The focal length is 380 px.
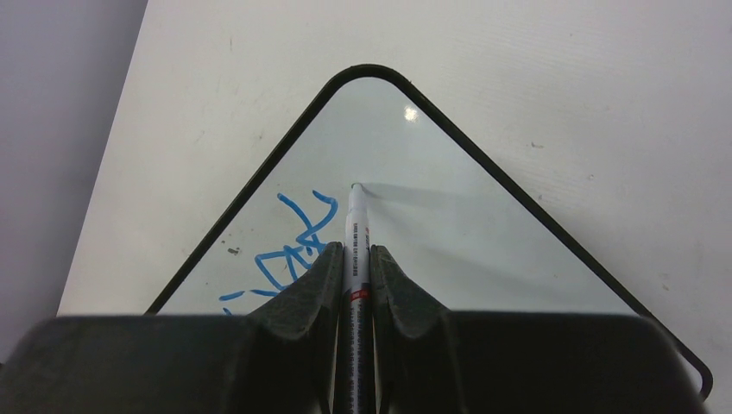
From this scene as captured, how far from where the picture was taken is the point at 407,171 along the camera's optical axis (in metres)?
0.18

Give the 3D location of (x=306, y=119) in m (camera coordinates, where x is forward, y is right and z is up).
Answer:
(0.180, -0.028, 0.042)

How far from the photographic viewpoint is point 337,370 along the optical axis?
9.7 cm

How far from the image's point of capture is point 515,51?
31.4cm

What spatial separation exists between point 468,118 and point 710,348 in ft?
0.78

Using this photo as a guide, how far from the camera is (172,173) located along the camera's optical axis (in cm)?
49.3

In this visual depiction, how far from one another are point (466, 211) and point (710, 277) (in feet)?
0.65

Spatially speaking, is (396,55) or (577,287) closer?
(577,287)

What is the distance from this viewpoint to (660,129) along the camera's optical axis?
26.7cm

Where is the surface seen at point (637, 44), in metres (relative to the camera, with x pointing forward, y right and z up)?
(0.276, 0.205, 0.121)

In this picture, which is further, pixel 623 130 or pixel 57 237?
pixel 57 237

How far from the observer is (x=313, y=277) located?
0.10 metres

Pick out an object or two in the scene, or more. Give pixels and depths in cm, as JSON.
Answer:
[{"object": "marker", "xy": [356, 226], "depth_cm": 14.4}]

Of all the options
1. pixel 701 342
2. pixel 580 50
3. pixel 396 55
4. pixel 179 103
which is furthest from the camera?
pixel 179 103

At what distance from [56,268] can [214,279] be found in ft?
1.93

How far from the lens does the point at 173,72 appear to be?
1.655 feet

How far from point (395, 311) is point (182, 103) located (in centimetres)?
50.5

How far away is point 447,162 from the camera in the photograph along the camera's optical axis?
0.595 feet
